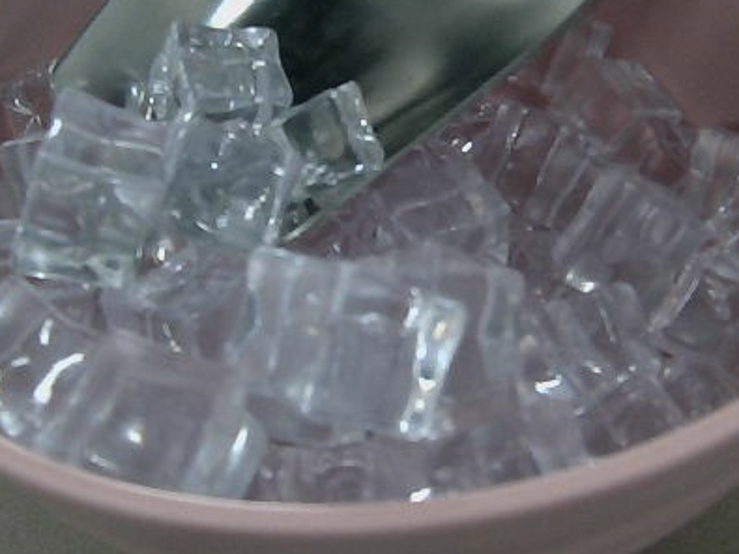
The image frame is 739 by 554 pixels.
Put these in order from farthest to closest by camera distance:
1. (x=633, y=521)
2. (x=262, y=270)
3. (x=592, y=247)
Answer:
(x=592, y=247), (x=262, y=270), (x=633, y=521)

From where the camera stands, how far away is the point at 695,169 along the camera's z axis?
0.203 meters

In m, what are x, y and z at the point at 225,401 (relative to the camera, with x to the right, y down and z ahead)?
(-0.025, 0.021, 0.153)

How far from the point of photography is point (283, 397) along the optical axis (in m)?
0.151

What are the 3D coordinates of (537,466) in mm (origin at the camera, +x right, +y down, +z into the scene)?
(28, 31, 146)

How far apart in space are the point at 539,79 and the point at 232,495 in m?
0.139

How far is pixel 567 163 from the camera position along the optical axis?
0.676 feet

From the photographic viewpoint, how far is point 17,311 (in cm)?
16.5

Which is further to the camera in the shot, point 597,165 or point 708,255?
point 597,165

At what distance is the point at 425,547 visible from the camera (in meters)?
0.123

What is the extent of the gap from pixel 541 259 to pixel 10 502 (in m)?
0.149

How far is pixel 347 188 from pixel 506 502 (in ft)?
0.337

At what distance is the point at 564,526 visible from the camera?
125 millimetres

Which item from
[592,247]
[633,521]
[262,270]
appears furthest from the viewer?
[592,247]

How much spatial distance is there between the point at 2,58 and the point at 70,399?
0.096m

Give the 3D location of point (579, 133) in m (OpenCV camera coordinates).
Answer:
(0.052, -0.035, 0.214)

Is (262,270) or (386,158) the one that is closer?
(262,270)

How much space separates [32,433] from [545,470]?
85mm

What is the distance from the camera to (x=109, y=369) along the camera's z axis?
15.6cm

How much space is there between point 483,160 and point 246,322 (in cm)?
7.6

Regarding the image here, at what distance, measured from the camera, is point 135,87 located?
0.201 m

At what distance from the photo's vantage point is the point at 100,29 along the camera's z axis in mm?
208

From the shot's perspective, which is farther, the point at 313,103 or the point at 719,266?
the point at 313,103
